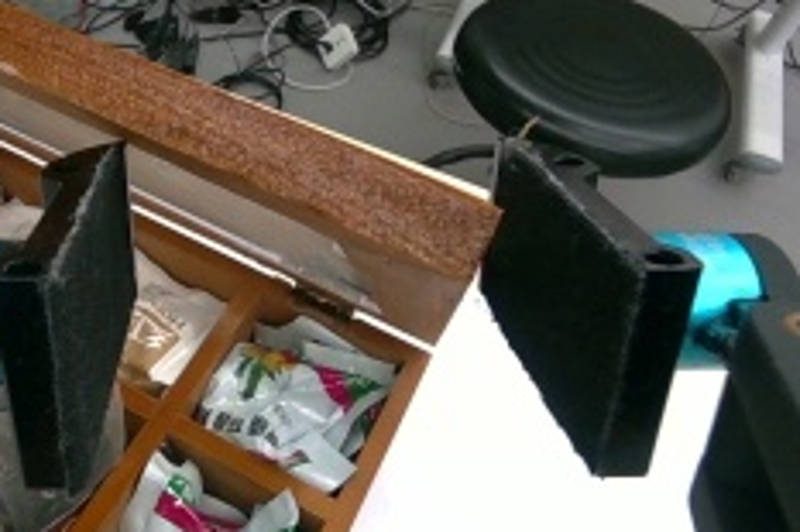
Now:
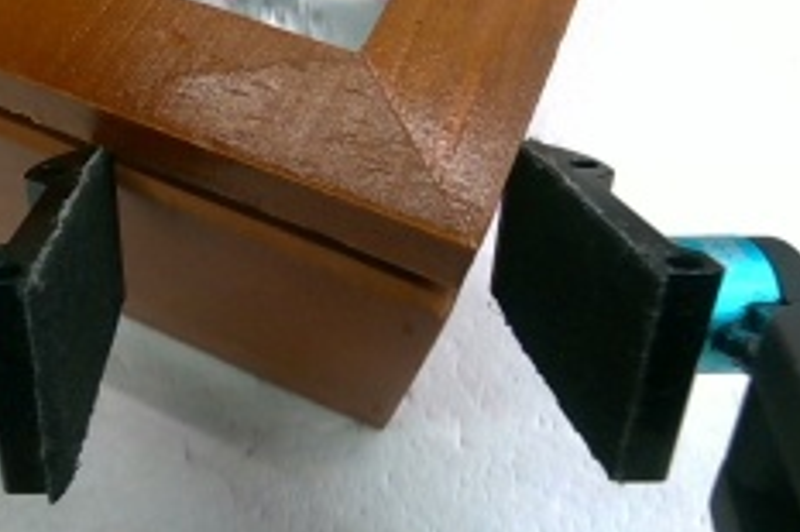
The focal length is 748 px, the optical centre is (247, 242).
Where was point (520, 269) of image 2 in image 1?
on the gripper
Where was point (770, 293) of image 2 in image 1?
on the gripper
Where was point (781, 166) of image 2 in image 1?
out of view
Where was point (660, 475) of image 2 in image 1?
on the gripper
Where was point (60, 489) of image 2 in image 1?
on the gripper
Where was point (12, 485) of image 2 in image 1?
on the gripper
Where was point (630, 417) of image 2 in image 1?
on the gripper
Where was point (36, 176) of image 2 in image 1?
on the gripper
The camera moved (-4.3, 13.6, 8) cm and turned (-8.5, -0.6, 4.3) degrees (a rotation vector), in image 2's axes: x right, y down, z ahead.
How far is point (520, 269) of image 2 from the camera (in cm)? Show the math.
In image 1: it moves with the camera, so can't triangulate
Depth ≈ 10.0 cm
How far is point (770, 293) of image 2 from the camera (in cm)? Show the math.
In image 1: it moves with the camera, so can't triangulate
Depth ≈ 8.0 cm
